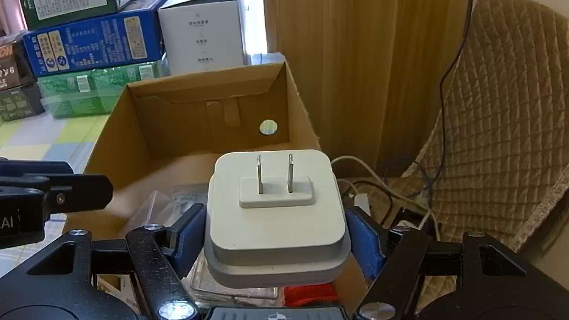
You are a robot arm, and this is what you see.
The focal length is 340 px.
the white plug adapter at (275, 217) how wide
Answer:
Around 4.9 cm
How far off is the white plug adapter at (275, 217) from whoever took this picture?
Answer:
Around 11.9 cm
